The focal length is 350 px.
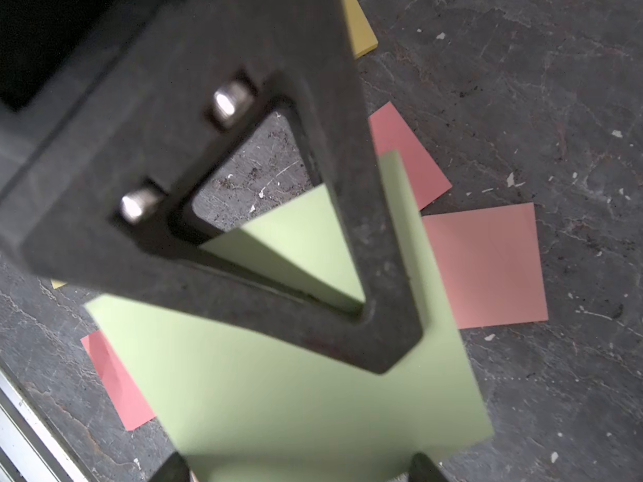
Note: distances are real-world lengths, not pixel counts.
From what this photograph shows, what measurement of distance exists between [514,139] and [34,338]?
0.395 meters

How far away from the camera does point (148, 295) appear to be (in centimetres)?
5.9

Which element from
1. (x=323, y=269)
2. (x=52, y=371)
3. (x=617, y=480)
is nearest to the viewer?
(x=323, y=269)

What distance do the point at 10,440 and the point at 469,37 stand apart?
45.8 centimetres

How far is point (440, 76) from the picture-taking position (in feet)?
0.896

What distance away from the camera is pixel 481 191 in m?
0.263

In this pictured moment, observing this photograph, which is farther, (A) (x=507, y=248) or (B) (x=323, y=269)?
(A) (x=507, y=248)

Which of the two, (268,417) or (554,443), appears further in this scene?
(554,443)

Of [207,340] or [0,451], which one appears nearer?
[207,340]

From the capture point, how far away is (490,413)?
0.245 meters

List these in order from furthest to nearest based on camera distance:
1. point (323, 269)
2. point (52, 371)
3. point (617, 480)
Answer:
1. point (52, 371)
2. point (617, 480)
3. point (323, 269)

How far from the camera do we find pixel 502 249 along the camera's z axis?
25.4cm

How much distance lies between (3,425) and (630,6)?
55.5cm

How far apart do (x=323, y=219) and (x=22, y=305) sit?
315 millimetres

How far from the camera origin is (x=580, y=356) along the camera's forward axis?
24.8 cm

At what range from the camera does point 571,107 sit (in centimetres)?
26.6

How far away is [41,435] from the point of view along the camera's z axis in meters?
0.255

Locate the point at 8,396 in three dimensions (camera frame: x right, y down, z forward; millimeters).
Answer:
(-252, 117, 260)

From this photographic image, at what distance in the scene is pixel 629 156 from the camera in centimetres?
26.1

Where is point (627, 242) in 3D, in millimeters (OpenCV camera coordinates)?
(211, 2, 255)

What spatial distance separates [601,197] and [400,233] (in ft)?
0.832

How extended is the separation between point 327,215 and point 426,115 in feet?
0.736

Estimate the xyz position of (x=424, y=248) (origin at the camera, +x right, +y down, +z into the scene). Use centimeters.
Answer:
(2.3, 0.2, 8.2)
